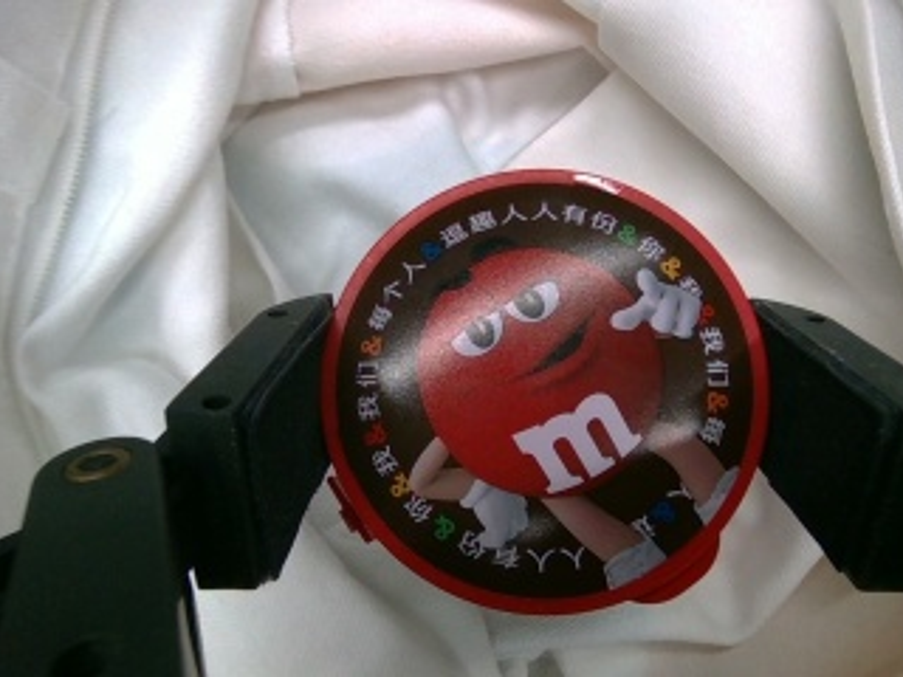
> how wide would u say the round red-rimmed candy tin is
2 in
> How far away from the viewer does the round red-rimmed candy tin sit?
3 in
